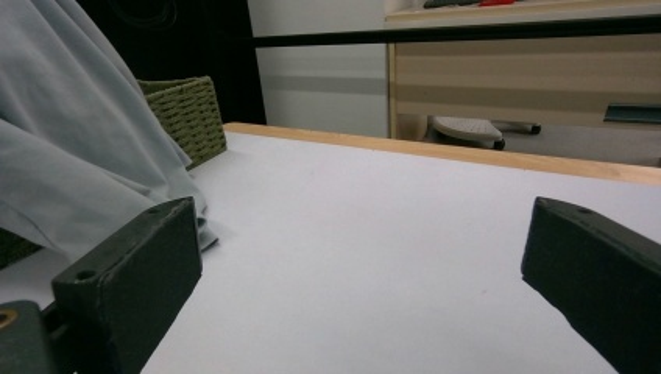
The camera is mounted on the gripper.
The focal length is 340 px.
depth reading for the spot at (95,158): 33.1 cm.
estimated depth of the spot at (367,81): 157.7 cm.
the spot at (272,248) depth value: 32.4 cm.
which nearer the spot at (557,145) or the spot at (49,295): The spot at (49,295).
dist the spot at (201,74) to the spot at (367,81): 78.8 cm.
